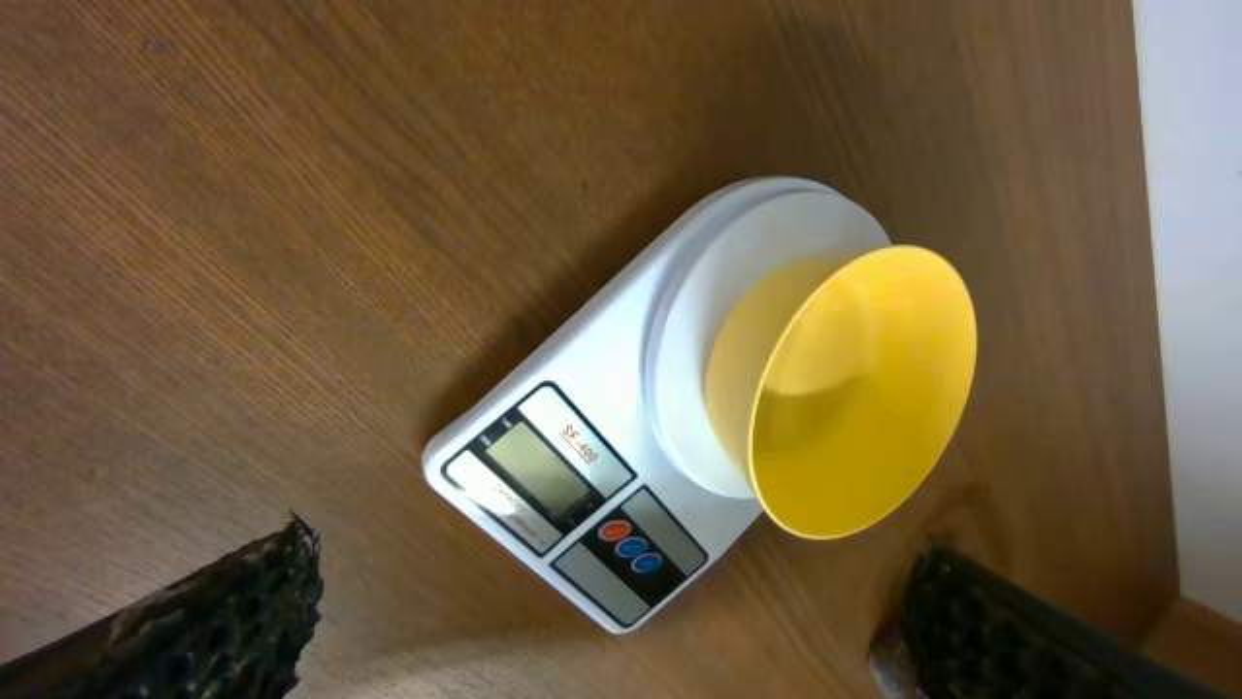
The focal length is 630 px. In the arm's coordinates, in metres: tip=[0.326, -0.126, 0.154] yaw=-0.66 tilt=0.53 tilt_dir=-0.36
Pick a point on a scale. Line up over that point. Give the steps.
Scale: pixel (579, 465)
Where the gripper would land: (399, 321)
Offset right in the image ≈ 0.064 m
Offset up in the image ≈ -0.065 m
Image right, in the arm's axes = (cos(yaw), sin(yaw)) = (cos(-0.66), sin(-0.66)) = (0.790, -0.613)
Image up, in the arm's axes = (-sin(yaw), cos(yaw)) = (0.613, 0.790)
Move = offset right × image right + offset up × image up = 0.064 × (0.790, -0.613) + (-0.065) × (0.613, 0.790) = (0.011, -0.091) m
Goal = tip + move = (0.326, -0.126) + (0.011, -0.091) = (0.337, -0.217) m
Distance to move = √(0.011² + (-0.091)²) = 0.092 m
Lined up before moving (within 0.02 m)? 0.092 ≥ 0.02, so no
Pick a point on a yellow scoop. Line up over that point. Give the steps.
Yellow scoop: pixel (843, 352)
Where the gripper would land: (399, 321)
Offset right in the image ≈ 0.187 m
Offset up in the image ≈ -0.026 m
Image right, in the arm's axes = (cos(yaw), sin(yaw)) = (cos(-0.66), sin(-0.66)) = (0.790, -0.613)
Image up, in the arm's axes = (-sin(yaw), cos(yaw)) = (0.613, 0.790)
Move = offset right × image right + offset up × image up = 0.187 × (0.790, -0.613) + (-0.026) × (0.613, 0.790) = (0.132, -0.135) m
Goal = tip + move = (0.326, -0.126) + (0.132, -0.135) = (0.458, -0.261) m
Distance to move = √(0.132² + (-0.135)²) = 0.189 m
Lined up before moving (within 0.02 m)? 0.189 ≥ 0.02, so no
